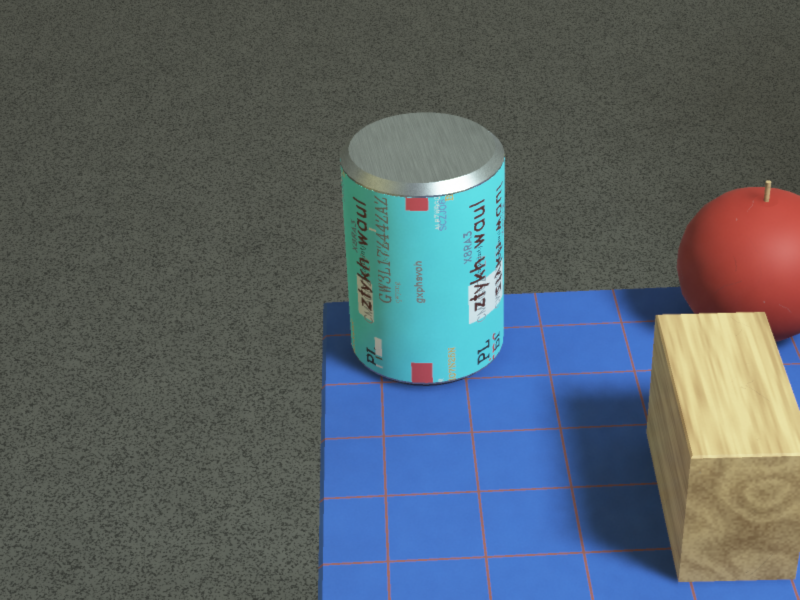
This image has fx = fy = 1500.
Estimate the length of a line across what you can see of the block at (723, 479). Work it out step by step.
Physical span ~ 11.2 cm
Endpoints: (720, 313), (726, 580)
Span in pixels = sqrt((726 - 720)**2 + (580 - 313)**2) = 267 px
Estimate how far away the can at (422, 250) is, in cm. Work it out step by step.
Physical span ~ 12.7 cm
Endpoints: (422, 112), (422, 385)
Span in pixels = 385 - 112 = 273 px
Depth = focal length * physical span / span in pixels = 1500 * 12.7 / 273 = 69.8 cm
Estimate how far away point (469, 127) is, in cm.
68.7
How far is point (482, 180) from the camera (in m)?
0.654
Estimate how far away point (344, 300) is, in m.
2.367
